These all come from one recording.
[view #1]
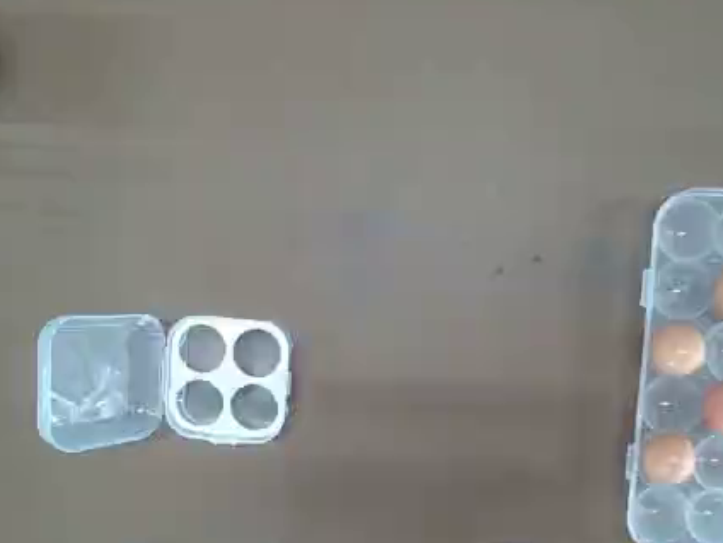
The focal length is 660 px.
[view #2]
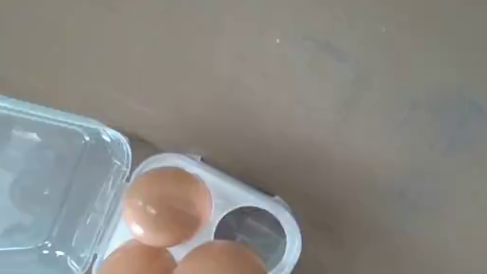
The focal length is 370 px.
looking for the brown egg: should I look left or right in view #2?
left
